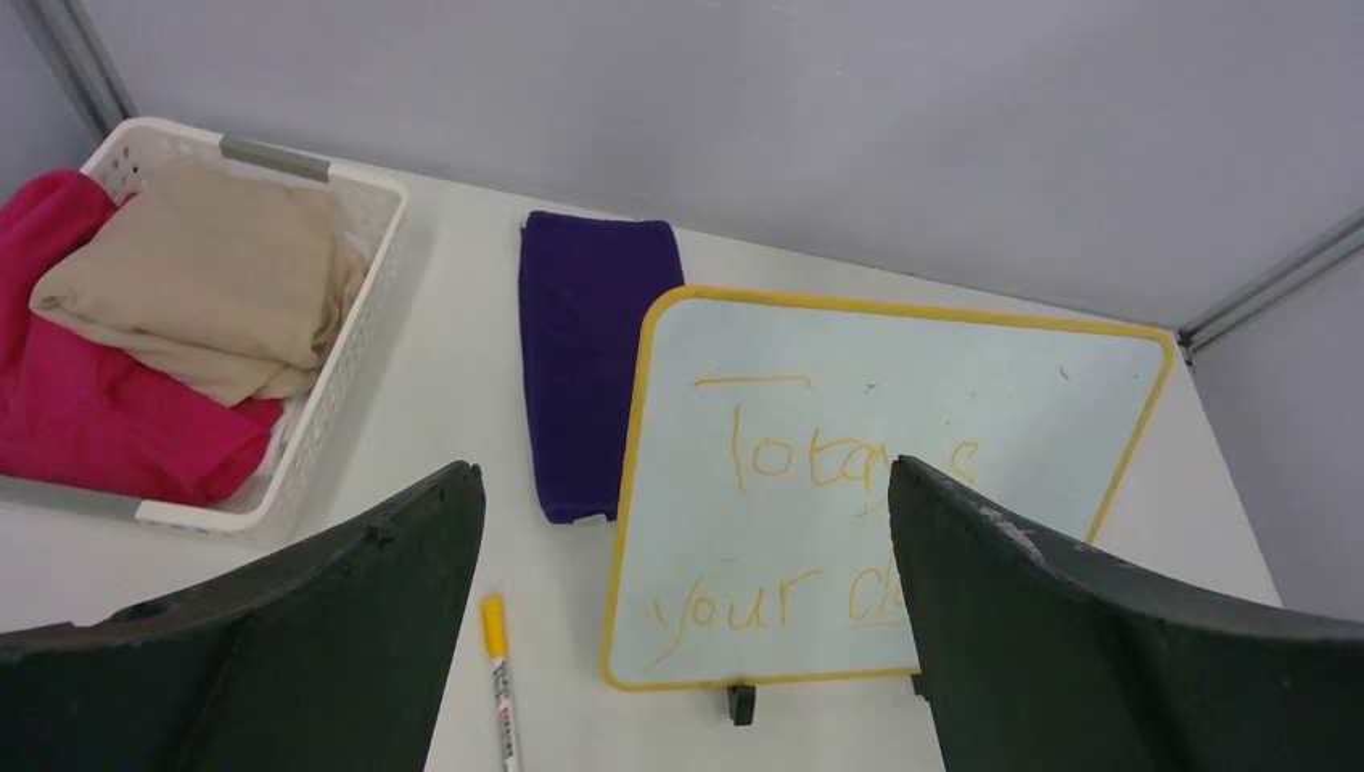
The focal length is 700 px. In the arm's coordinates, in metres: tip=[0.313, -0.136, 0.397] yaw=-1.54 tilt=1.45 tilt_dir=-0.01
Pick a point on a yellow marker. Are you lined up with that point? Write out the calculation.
Yellow marker: pixel (494, 628)
Going straight down, the gripper lands at: (538, 713)
Gap right in the picture ≈ -0.035 m
Gap up in the picture ≈ 0.052 m
Picture right, in the arm's axes = (cos(yaw), sin(yaw)) = (cos(-1.54), sin(-1.54)) = (0.031, -1.000)
Picture up, in the arm's axes = (-sin(yaw), cos(yaw)) = (1.000, 0.031)
Move = gap right * picture right + gap up * picture up = -0.035 * (0.031, -1.000) + 0.052 * (1.000, 0.031) = (0.051, 0.037) m
New position = tip + move = (0.313, -0.136) + (0.051, 0.037) = (0.364, -0.099) m
Length of the move = sqrt(0.051^2 + 0.037^2) = 0.063 m
Lined up (within 0.02 m)? 0.063 >= 0.02, so no
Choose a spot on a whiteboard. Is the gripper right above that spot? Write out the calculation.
Whiteboard: pixel (798, 390)
Going straight down, the gripper lands at: (538, 713)
Gap right in the picture ≈ 0.114 m
Gap up in the picture ≈ 0.146 m
Picture right, in the arm's axes = (cos(yaw), sin(yaw)) = (cos(-1.54), sin(-1.54)) = (0.031, -1.000)
Picture up, in the arm's axes = (-sin(yaw), cos(yaw)) = (1.000, 0.031)
Move = gap right * picture right + gap up * picture up = 0.114 * (0.031, -1.000) + 0.146 * (1.000, 0.031) = (0.150, -0.109) m
New position = tip + move = (0.313, -0.136) + (0.150, -0.109) = (0.463, -0.245) m
Length of the move = sqrt(0.150^2 + (-0.109)^2) = 0.185 m
Lined up (within 0.02 m)? 0.185 >= 0.02, so no
